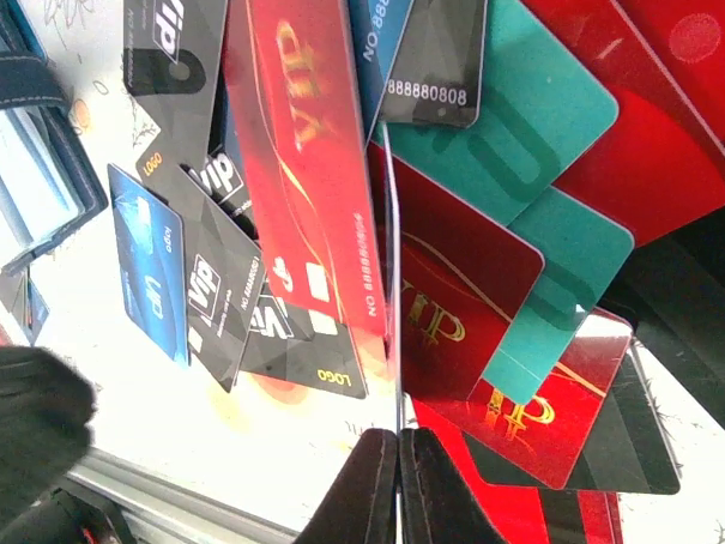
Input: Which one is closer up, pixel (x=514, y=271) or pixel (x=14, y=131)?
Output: Pixel (x=514, y=271).
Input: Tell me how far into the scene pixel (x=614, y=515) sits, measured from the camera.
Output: 0.123 m.
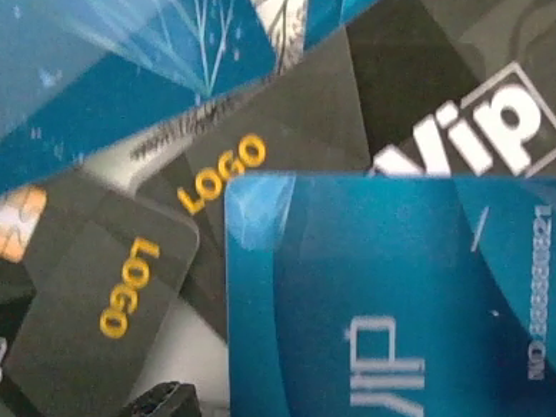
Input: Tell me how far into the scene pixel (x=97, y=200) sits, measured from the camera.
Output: 0.099 m.
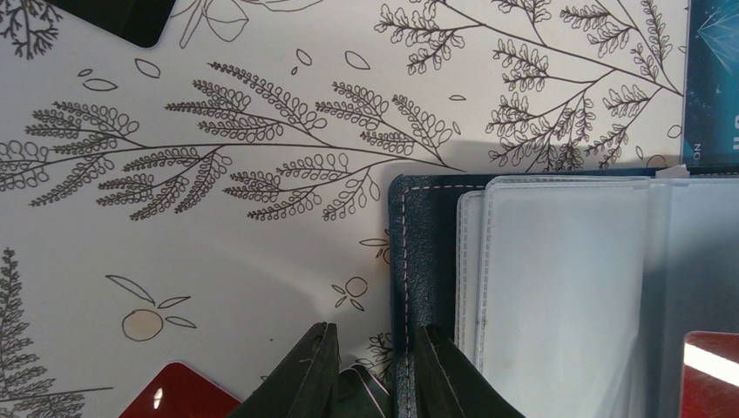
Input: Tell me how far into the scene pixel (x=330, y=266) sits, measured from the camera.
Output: 0.098 m.
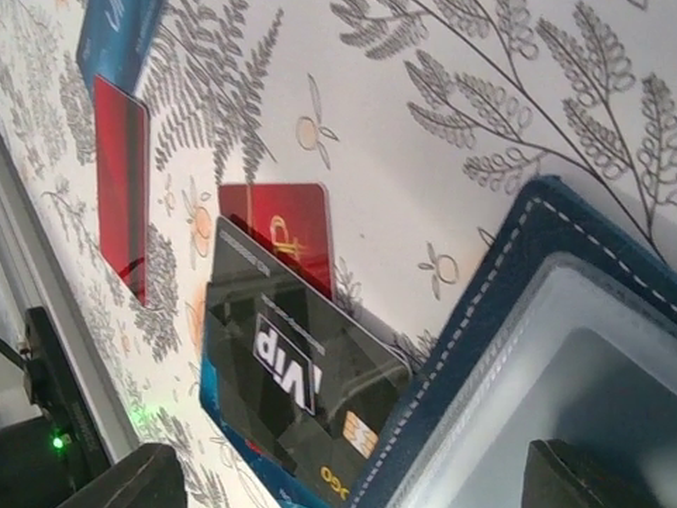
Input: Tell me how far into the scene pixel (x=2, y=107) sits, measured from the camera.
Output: 0.402 m.
